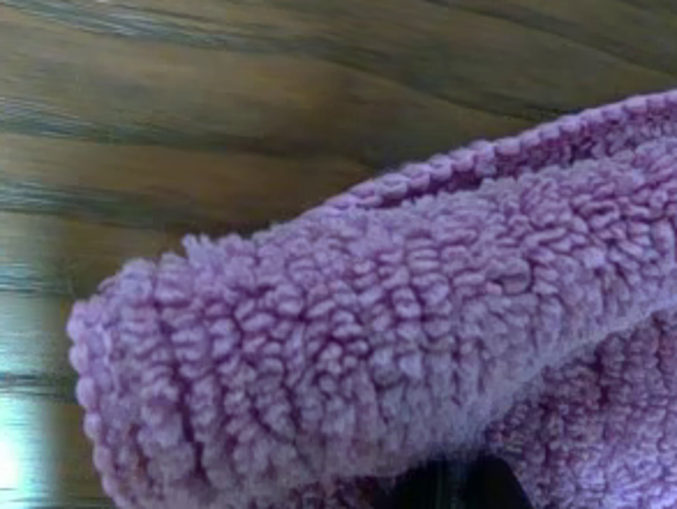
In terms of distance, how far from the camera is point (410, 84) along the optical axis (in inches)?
3.60

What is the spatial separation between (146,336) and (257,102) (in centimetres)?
2.9

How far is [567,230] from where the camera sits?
0.086 m

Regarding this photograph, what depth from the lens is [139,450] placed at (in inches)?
3.39

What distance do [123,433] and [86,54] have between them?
0.138 feet

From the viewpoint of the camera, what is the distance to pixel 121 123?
8.9 cm

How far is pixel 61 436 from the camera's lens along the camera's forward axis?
9.4cm

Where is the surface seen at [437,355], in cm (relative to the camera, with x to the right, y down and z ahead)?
(1.1, 1.1, 8.4)

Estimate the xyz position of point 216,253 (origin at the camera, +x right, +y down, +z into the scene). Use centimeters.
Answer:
(-1.4, 0.0, 9.0)

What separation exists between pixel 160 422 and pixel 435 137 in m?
0.045

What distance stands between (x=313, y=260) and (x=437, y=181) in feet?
0.060

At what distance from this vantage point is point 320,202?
93mm

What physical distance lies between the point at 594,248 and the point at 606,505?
34 mm

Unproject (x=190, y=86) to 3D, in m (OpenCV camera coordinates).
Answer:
(-0.017, -0.019, 0.089)

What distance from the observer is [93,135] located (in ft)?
0.292

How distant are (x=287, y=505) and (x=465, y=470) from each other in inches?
0.85

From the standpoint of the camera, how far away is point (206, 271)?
0.290ft

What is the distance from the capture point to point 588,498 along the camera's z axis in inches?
3.65
